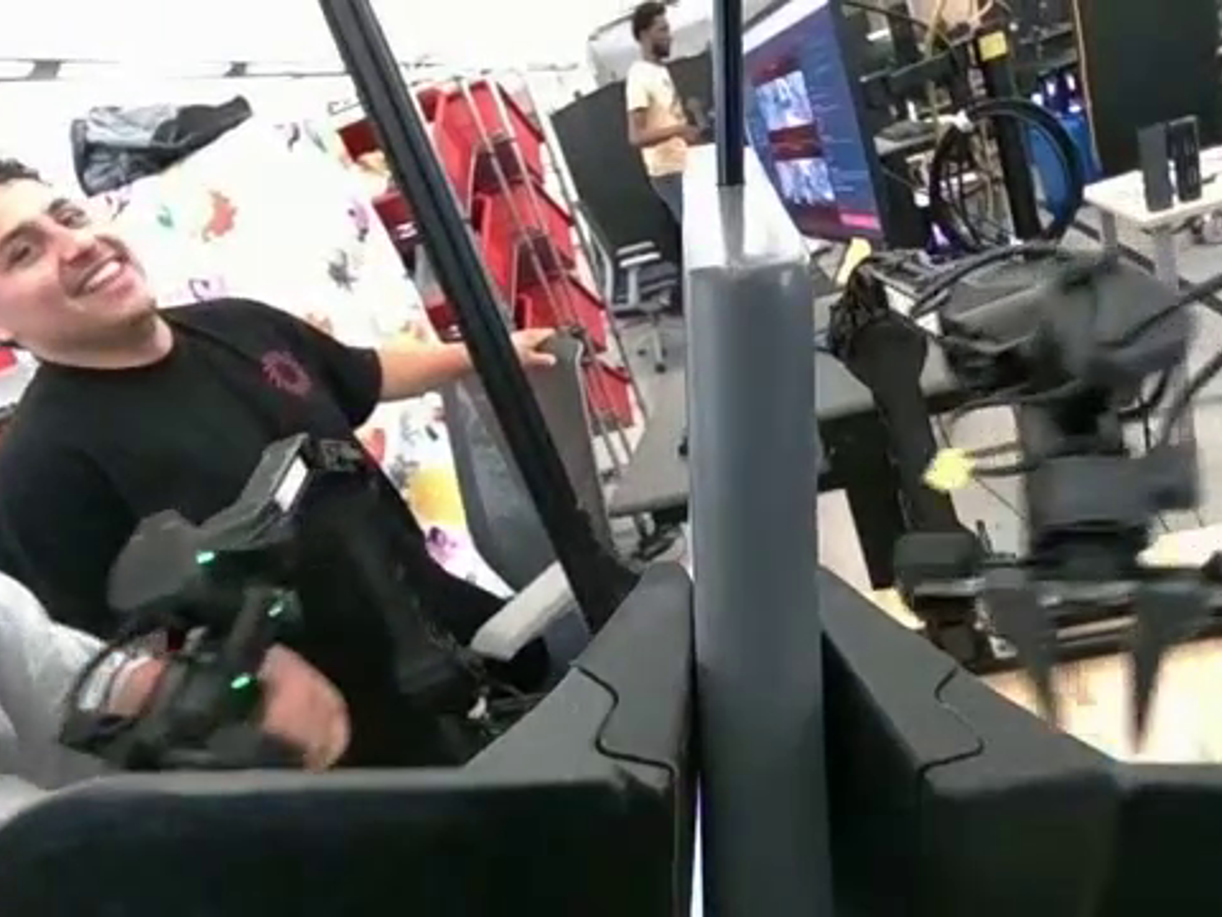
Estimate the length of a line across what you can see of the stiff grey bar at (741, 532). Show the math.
True span ~ 1.2 cm
Endpoints: (693, 534), (815, 530)
Apparent span = sqrt((815 - 693)**2 + (534 - 530)**2) = 122 px
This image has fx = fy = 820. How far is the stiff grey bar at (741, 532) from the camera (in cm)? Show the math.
Distance = focal length * true span / apparent span = 820 * 1.2 / 122 = 8.1 cm
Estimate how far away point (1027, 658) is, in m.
0.43
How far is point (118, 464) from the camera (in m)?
0.78
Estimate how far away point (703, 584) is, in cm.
7.9
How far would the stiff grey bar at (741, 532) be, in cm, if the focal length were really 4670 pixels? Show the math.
Distance = focal length * true span / apparent span = 4670 * 1.2 / 122 = 45.9 cm
